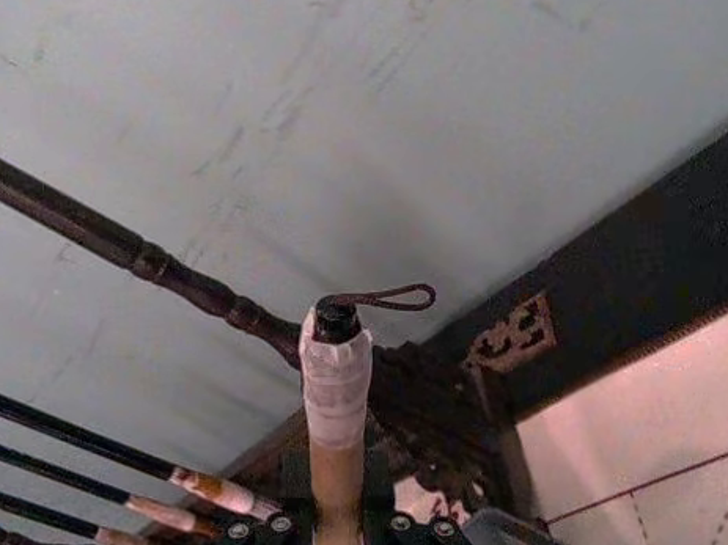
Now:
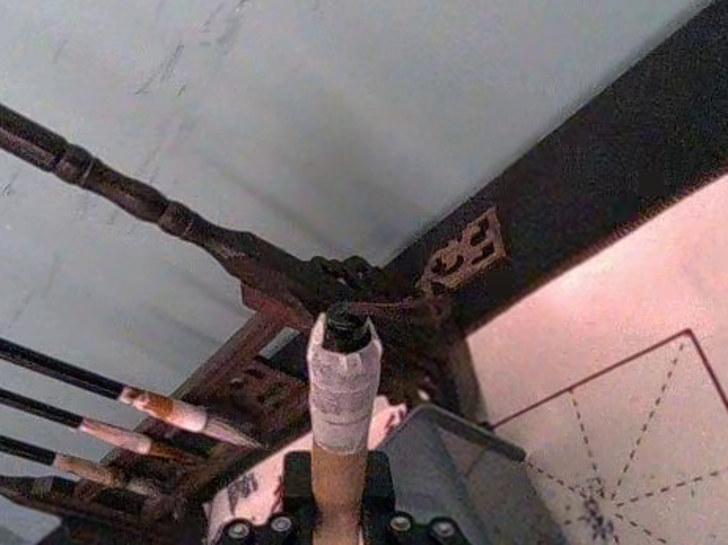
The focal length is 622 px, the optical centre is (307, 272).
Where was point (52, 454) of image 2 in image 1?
[95, 528]
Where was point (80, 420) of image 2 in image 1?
[127, 496]
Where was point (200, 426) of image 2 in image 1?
[247, 508]
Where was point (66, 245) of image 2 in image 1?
[112, 311]
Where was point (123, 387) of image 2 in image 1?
[173, 467]
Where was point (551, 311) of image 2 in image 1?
[607, 406]
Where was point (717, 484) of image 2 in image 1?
out of view
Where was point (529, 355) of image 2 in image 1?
[584, 451]
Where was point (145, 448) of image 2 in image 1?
[189, 525]
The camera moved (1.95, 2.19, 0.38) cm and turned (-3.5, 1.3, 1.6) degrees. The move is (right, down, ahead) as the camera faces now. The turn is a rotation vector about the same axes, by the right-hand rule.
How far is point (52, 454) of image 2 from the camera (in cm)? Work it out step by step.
In image 1: (95, 528)
Lens distortion: small
Without the rotation = (95, 528) rotated by (3.5, -1.3, -1.6) degrees = (91, 492)
Shift in x = 91 - 52 = 39 px
Pixels from centre = 91 - 307 = -216 px
Depth = (focal length * move right - pixels from centre * move ahead) / shift = (622 * 1.95 - (-216) * 0.38) / 39 = (1212.9 - (-82.08)) / 39 = 1294.98 / 39 = 33.2 cm
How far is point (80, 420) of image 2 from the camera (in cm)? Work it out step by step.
In image 1: (127, 496)
Lens distortion: small
Without the rotation = (127, 496) rotated by (3.5, -1.3, -1.6) degrees = (121, 460)
Shift in x = 121 - 80 = 41 px
Pixels from centre = 121 - 307 = -186 px
Depth = (focal length * move right - pixels from centre * move ahead) / shift = (622 * 1.95 - (-186) * 0.38) / 41 = (1212.9 - (-70.68)) / 41 = 1283.58 / 41 = 31.3 cm
